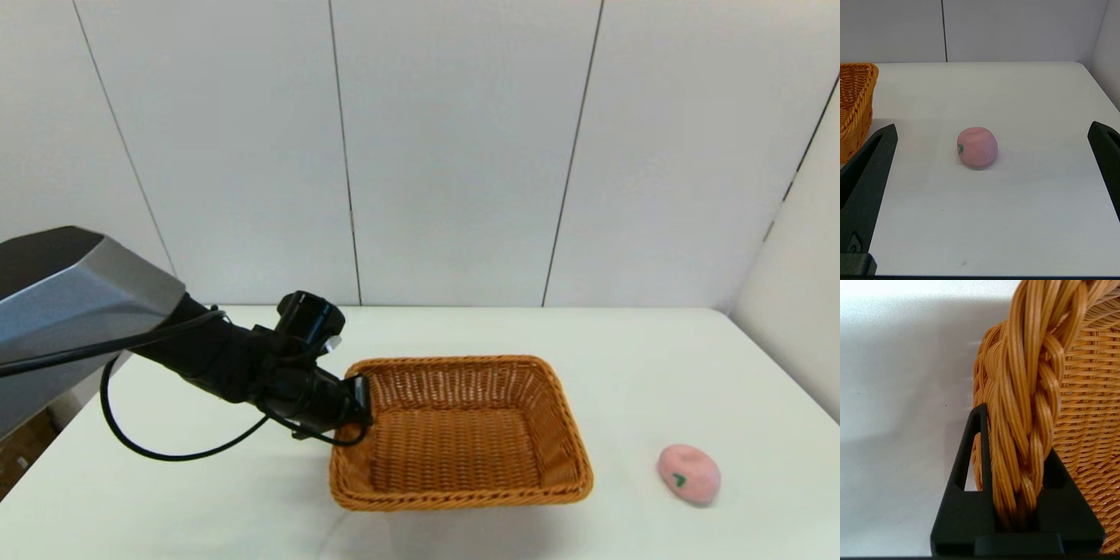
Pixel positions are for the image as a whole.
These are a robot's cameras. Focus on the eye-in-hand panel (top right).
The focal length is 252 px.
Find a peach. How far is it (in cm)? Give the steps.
Pixel: (976, 147)
Opposite edges: (977, 126), (977, 168)
Size in pixels = 168 - 126 = 42 px
Actual size ≈ 6.4 cm
Distance = focal length * actual size / size in pixels = 252 * 6.4 / 42 = 38.4 cm
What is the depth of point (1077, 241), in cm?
30.0
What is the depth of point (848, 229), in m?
0.073
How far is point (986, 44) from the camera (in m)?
0.673
